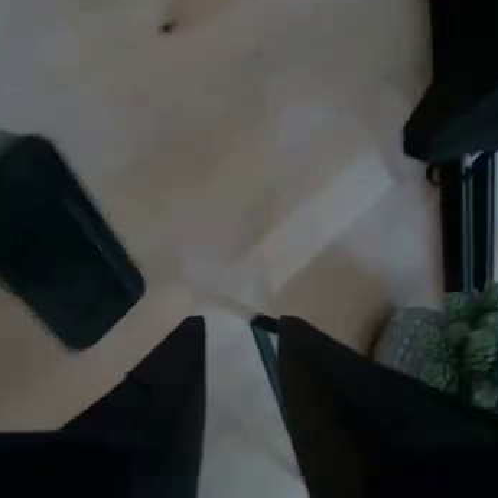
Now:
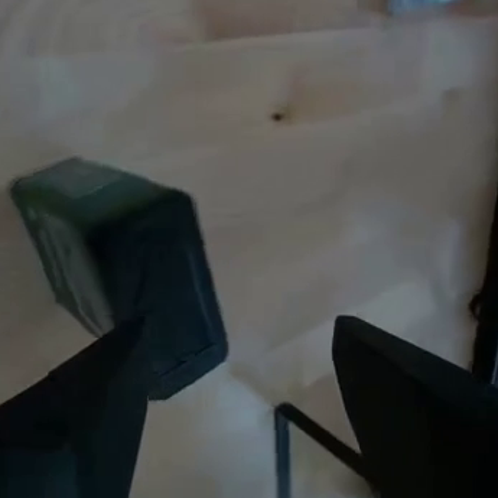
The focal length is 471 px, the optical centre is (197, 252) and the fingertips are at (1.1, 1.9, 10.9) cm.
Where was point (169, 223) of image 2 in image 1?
[30, 175]
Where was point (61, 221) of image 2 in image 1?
out of view
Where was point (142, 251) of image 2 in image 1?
[9, 209]
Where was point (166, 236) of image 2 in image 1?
[31, 190]
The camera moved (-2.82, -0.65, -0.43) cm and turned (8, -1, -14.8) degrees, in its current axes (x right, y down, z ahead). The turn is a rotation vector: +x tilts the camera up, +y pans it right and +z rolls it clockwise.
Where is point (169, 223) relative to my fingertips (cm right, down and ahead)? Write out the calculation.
Match in image 1: (30, 175)
Lens distortion: small
With the camera's turn undone = (30, 175) rotated by (-8, 1, 14.8) degrees = (58, 203)
Shift in x = 58 − 169 = -111 px
Pixels from centre = 58 − 197 = -139 px
Depth = (focal length × move right − pixels from centre × move ahead) ÷ shift = (471 × (-2.82) − (-139) × (-0.43)) ÷ (-111) = (-1328.22 − 59.77) ÷ (-111) = -1387.99 ÷ (-111) = 12.5 cm
Right of the camera = (x − centre x) × depth ÷ focal length = (169 − 197) × 12.5 ÷ 471 = -0.7 cm
Down from the camera = (y − centre y) × depth ÷ focal length = (223 − 252) × 12.5 ÷ 471 = -0.8 cm
From the fingertips = (right, down, depth) − fingertips = (-0.7, -0.8, 12.5) − (1.1, 1.9, 10.9) = (-1.8, -2.7, 1.6) cm
If I closed now, would that point be between the fingertips? no
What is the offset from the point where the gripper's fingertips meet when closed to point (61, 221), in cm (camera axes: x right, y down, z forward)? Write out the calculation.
Match in image 1: out of view, so can't triangulate
Estimated depth ≈ 13.7 cm
Right of the camera = (x − centre x) × depth ÷ focal length = (61 − 197) × 13.7 ÷ 471 = -4.0 cm
Down from the camera = (y − centre y) × depth ÷ focal length = (221 − 252) × 13.7 ÷ 471 = -0.9 cm
From the fingertips = (right, down, depth) − fingertips = (-4.0, -0.9, 13.7) − (1.1, 1.9, 10.9) = (-5.1, -2.8, 2.8) cm
If I closed now, would that point be between the fingertips? no
